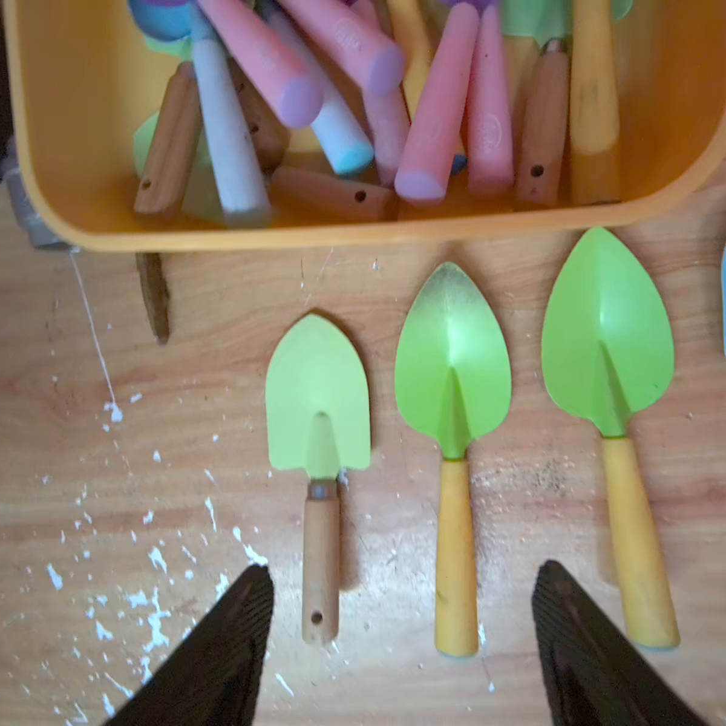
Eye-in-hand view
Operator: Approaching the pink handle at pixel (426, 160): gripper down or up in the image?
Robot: up
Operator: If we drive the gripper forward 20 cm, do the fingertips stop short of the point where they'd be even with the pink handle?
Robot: no
